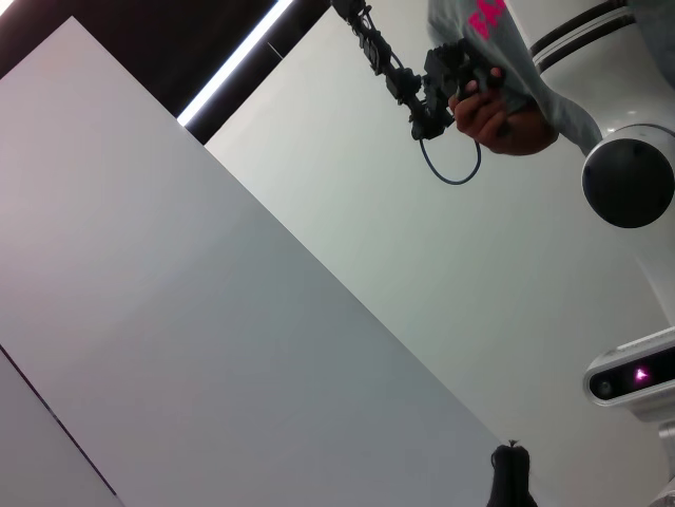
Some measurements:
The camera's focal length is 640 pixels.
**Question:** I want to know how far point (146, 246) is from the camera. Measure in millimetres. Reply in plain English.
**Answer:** Measured from the camera, point (146, 246) is 889 millimetres away.

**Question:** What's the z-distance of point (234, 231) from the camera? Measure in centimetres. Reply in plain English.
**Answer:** Point (234, 231) lies at roughly 87.8 centimetres from the camera.

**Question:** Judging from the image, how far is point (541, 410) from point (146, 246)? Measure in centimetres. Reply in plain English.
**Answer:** The direct distance between point (541, 410) and point (146, 246) works out to 104.7 centimetres.

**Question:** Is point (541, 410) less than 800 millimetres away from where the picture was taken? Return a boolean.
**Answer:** false

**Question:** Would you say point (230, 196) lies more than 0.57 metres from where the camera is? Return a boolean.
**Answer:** true

